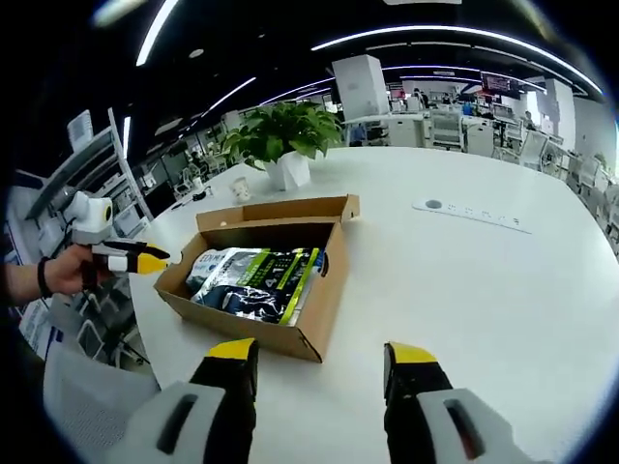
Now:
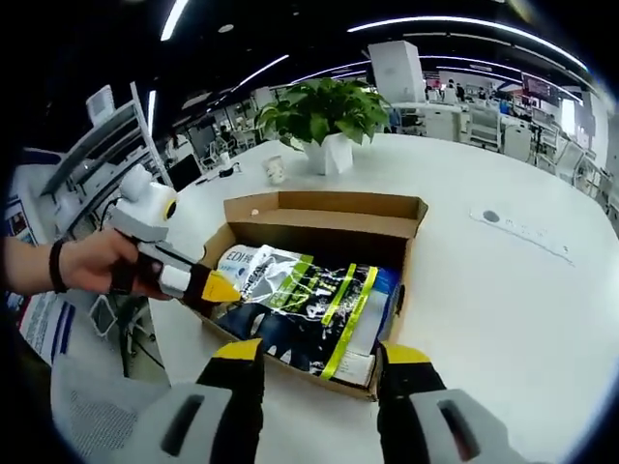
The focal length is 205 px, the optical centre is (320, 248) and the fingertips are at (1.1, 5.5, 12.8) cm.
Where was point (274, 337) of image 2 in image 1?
[240, 306]
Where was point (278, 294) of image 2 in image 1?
[243, 277]
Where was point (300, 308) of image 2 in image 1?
[260, 282]
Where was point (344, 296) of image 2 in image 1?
[293, 270]
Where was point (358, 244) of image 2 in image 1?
[299, 233]
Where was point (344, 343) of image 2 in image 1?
[293, 305]
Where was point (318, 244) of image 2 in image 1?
[271, 238]
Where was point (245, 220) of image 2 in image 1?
[213, 229]
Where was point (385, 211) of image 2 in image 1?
[325, 209]
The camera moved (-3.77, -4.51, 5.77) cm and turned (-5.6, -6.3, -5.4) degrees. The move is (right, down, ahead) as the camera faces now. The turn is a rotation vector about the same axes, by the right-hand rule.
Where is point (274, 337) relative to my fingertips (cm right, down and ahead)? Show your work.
Same point in image 1: (240, 306)
Lens distortion: small
With the camera's turn undone = (240, 306) rotated by (5.6, 6.3, 5.4) degrees = (262, 277)
Disparity in y = 277 - 337 = -60 px
Pixels from centre = 277 - 248 = 29 px
Depth = (focal length * move down - pixels from centre * move ahead) / disparity = (205 * (-4.51) - 29 * 5.77) / (-60) = (-924.55 - 167.33) / (-60) = -1091.88 / (-60) = 18.2 cm
Right of the camera: about -4.5 cm
Down from the camera: about 8.7 cm
Offset = (right, down, depth) - fingertips = (-4.5, 8.7, 18.2) - (1.1, 5.5, 12.8) = (-5.6, 3.2, 5.4) cm
Is that point where the fingertips would close? no
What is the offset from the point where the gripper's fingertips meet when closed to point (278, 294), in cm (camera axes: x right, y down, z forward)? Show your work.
Same point in image 1: (243, 277)
Lens distortion: small
With the camera's turn undone = (243, 277) rotated by (5.6, 6.3, 5.4) degrees = (267, 250)
Disparity in y = 250 - 294 = -44 px
Pixels from centre = 250 - 248 = 2 px
Depth = (focal length * move down - pixels from centre * move ahead) / disparity = (205 * (-4.51) - 2 * 5.77) / (-44) = (-924.55 - 11.54) / (-44) = -936.09 / (-44) = 21.3 cm
Right of the camera: about -4.5 cm
Down from the camera: about 4.9 cm
Offset = (right, down, depth) - fingertips = (-4.5, 4.9, 21.3) - (1.1, 5.5, 12.8) = (-5.6, -0.6, 8.5) cm
Is that point where the fingertips would close? no
